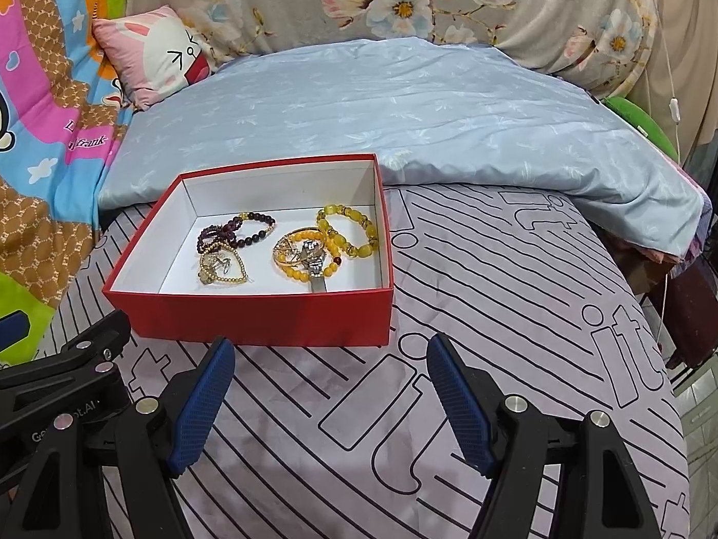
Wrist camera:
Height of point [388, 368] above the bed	0.0 cm
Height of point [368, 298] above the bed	5.9 cm
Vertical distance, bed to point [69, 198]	5.4 cm
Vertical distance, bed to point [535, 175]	1.8 cm
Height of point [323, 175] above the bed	3.8 cm
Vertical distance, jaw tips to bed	9.6 cm
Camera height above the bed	21.4 cm
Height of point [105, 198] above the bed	3.3 cm
